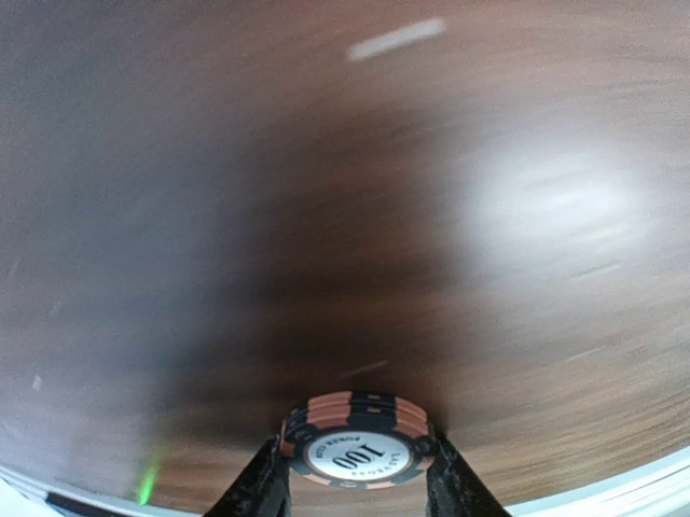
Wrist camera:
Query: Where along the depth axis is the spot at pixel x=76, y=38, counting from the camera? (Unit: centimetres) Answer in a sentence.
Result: The z-distance from the camera to the spot at pixel x=76, y=38 is 3.9 cm.
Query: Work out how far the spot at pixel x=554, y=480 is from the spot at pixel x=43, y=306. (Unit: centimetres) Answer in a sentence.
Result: The real-world distance between the spot at pixel x=554, y=480 and the spot at pixel x=43, y=306 is approximately 18.3 cm.
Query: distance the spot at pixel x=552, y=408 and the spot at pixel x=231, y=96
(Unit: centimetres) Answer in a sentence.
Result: The distance of the spot at pixel x=552, y=408 from the spot at pixel x=231, y=96 is about 10.3 cm.
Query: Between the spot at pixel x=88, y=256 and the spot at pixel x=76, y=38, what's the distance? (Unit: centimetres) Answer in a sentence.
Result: In the real scene, the spot at pixel x=88, y=256 and the spot at pixel x=76, y=38 are separated by 4.3 cm, point to point.
